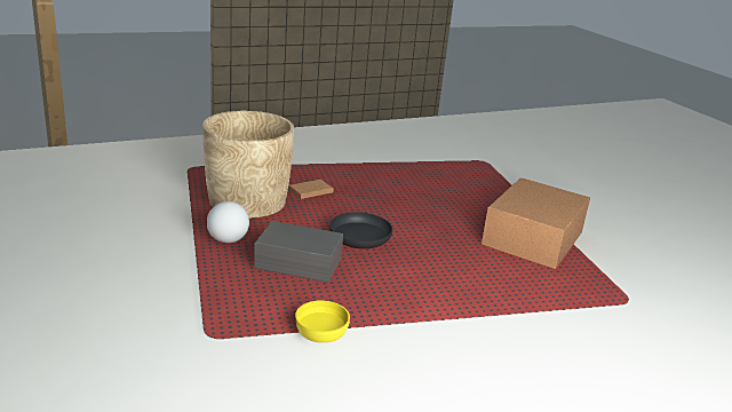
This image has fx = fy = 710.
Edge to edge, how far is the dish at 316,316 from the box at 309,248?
6.1 centimeters
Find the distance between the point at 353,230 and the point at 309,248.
13.1 centimeters
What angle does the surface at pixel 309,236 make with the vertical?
90 degrees
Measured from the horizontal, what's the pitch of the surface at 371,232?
0 degrees
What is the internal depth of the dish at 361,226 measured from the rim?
1.2 centimeters
